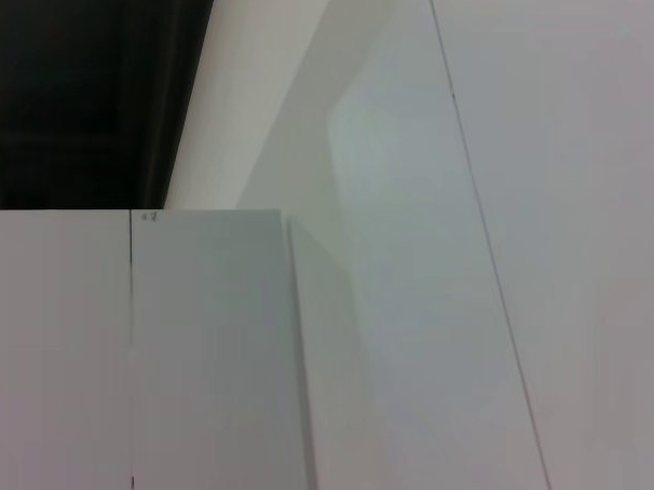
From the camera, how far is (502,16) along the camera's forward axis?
28.95 inches

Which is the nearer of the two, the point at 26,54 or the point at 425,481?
the point at 425,481

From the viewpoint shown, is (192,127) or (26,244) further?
(192,127)

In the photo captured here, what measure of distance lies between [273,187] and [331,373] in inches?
23.10

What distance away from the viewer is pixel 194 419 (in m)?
1.29

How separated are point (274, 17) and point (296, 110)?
343 mm

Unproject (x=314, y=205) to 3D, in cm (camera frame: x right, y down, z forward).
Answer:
(-2.5, -8.1, 133.4)

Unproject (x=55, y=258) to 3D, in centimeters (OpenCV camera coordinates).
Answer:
(-54.9, 2.7, 134.6)

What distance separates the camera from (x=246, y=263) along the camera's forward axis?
1450 mm

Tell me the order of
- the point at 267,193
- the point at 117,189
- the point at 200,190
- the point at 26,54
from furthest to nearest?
the point at 117,189 → the point at 26,54 → the point at 200,190 → the point at 267,193

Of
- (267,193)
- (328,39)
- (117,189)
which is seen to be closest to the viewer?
(328,39)

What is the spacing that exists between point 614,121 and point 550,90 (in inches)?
3.68

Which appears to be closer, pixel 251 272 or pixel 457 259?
pixel 457 259

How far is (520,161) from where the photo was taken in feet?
2.29

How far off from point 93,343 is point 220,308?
0.842ft

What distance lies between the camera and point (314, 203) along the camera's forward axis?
1.33 meters

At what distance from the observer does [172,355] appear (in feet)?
4.36

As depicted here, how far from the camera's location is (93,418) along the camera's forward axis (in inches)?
49.17

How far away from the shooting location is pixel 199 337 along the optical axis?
4.458ft

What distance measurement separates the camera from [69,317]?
1.31m

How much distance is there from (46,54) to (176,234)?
122.75 inches

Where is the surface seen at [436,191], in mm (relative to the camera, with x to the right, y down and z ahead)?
(145, -71, 862)

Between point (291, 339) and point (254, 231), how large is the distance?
0.863 feet
